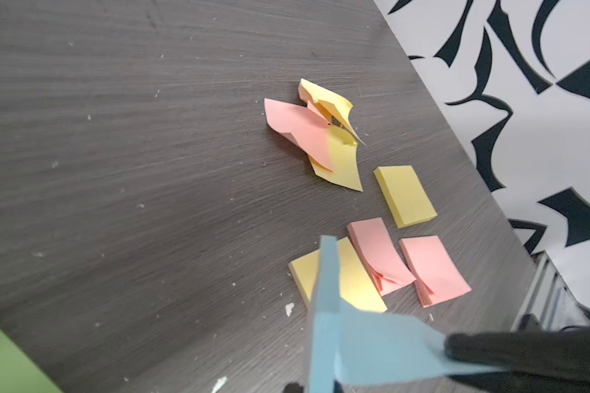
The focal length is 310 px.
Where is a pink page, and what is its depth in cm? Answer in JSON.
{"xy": [388, 271], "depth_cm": 31.1}
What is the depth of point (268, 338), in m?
0.23
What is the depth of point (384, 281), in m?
0.30
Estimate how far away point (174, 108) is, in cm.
25.9
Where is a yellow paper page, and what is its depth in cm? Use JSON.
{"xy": [403, 191], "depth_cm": 39.8}
